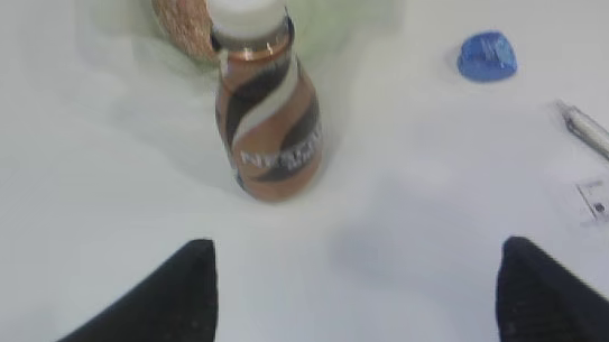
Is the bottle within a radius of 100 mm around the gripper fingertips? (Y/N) N
